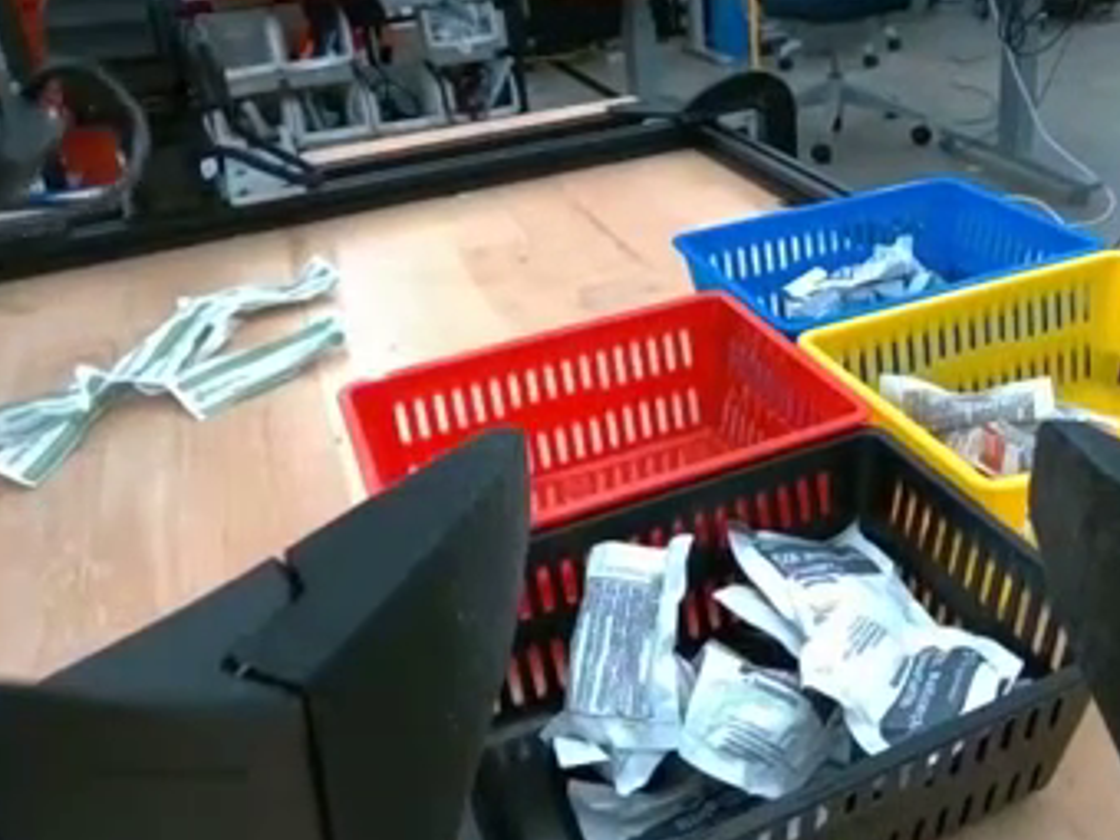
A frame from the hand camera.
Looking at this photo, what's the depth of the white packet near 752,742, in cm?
25.2 cm.
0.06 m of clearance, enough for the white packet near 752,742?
Yes.
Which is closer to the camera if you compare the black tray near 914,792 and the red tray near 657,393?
The black tray.
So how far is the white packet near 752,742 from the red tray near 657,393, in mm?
183 mm.
